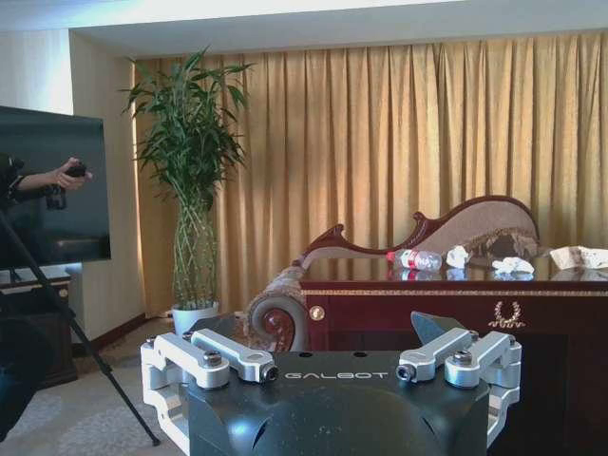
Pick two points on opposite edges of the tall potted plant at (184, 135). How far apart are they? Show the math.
True span ≈ 140.8 cm
Opposite edges: (173, 265), (192, 55)
Span in pixels = √((192 − 173)² + (265 − 55)²) = 211 px
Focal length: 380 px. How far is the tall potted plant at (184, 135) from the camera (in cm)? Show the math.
Depth = focal length × true span ÷ span in pixels = 380 × 140.8 ÷ 211 = 253.6 cm
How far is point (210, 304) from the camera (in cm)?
266.9
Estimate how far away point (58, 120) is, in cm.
230.9
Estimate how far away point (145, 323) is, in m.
3.392
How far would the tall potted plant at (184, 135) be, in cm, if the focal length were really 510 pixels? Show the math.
Depth = focal length × true span ÷ span in pixels = 510 × 140.8 ÷ 211 = 340.3 cm
